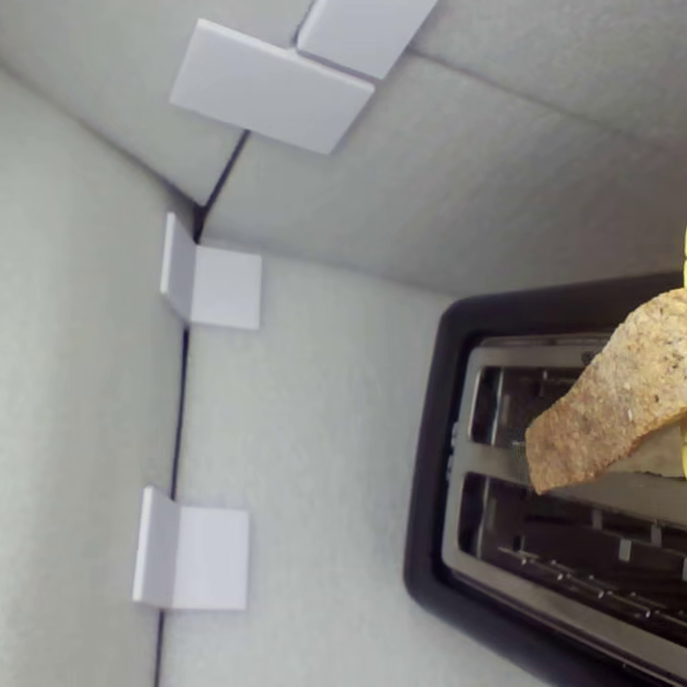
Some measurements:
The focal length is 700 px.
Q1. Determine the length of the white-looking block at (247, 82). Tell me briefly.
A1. Tip to tip, the white-looking block at (247, 82) measures about 119 millimetres.

